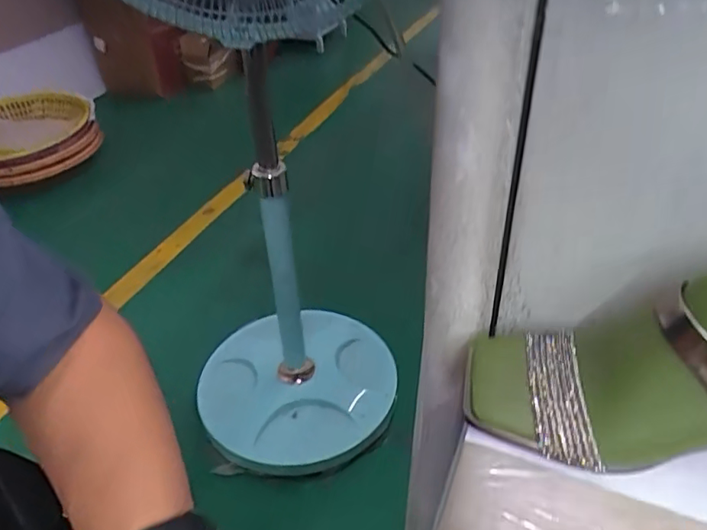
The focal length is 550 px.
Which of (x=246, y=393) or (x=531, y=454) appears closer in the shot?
(x=531, y=454)

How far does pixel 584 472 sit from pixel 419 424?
0.520 ft

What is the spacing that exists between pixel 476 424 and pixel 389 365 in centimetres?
97.8

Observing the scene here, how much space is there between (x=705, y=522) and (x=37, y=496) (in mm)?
403

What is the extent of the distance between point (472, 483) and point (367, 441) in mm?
905

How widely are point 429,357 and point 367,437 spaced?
2.740 ft

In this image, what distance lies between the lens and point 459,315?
1.262 ft

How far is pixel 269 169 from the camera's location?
97.5cm

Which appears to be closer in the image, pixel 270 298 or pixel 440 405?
pixel 440 405

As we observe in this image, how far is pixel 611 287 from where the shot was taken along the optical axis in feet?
1.188

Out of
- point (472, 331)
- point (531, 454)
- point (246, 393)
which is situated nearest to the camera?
point (531, 454)

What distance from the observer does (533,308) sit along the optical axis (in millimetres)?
392

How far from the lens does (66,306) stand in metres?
0.337

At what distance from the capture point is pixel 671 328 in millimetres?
295

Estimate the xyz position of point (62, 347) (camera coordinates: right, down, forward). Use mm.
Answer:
(-178, 51, 339)

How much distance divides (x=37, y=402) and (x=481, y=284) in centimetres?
29.0

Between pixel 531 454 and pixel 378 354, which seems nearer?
pixel 531 454

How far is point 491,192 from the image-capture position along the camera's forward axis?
330 mm

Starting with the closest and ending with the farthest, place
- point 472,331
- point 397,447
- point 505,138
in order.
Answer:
point 505,138 < point 472,331 < point 397,447

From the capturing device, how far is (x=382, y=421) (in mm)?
1230

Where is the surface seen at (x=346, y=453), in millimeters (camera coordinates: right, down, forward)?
(-16, 410, 1203)

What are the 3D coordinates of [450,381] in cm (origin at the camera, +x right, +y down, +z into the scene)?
(7.6, 9.0, 42.9)

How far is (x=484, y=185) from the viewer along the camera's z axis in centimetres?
32.5
